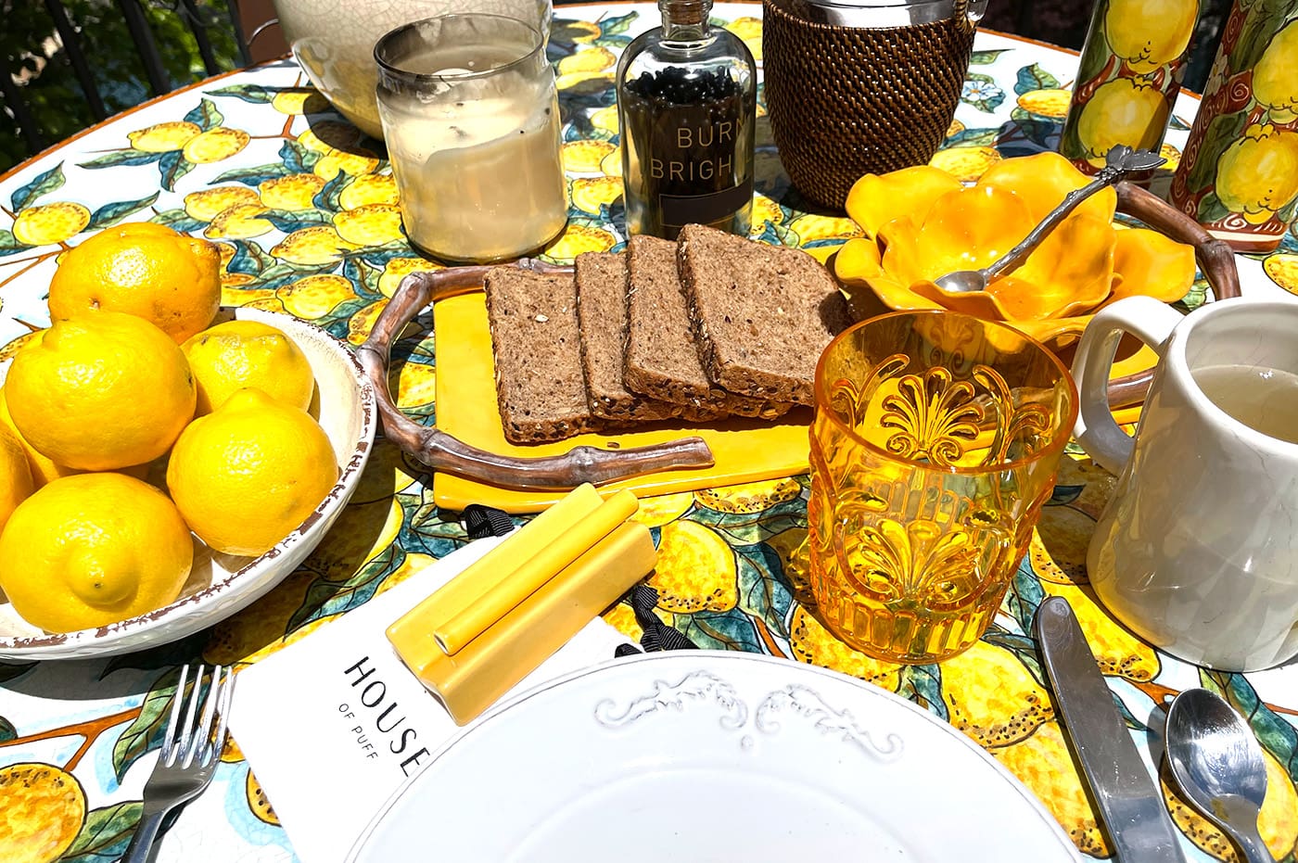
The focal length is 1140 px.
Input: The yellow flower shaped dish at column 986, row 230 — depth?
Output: ~45.7 centimetres
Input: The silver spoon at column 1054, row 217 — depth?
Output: ~43.6 centimetres
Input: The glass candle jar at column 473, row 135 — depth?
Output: ~48.3 centimetres
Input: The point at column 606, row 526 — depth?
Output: ~35.8 centimetres
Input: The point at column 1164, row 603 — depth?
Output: ~33.5 centimetres
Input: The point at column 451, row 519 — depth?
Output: ~40.3 centimetres
